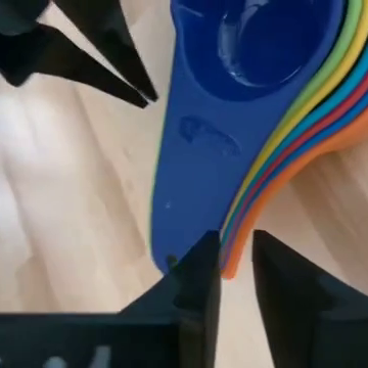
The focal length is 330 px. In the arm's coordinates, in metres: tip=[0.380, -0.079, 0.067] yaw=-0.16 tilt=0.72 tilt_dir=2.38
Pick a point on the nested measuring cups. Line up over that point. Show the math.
Nested measuring cups: at (293, 92)
Where the gripper would land: (242, 240)
Error right in the image ≈ 0.020 m
Error up in the image ≈ 0.045 m
Image right, in the arm's axes = (cos(yaw), sin(yaw)) = (cos(-0.16), sin(-0.16)) = (0.987, -0.159)
Image up, in the arm's axes = (-sin(yaw), cos(yaw)) = (0.159, 0.987)
Move = error right × image right + error up × image up = 0.020 × (0.987, -0.159) + 0.045 × (0.159, 0.987) = (0.027, 0.041) m
New position = tip + move = (0.380, -0.079) + (0.027, 0.041) = (0.407, -0.038) m
Distance to move = √(0.027² + 0.041²) = 0.049 m
Lined up to begin with (within 0.02 m)? 0.049 ≥ 0.02, so no
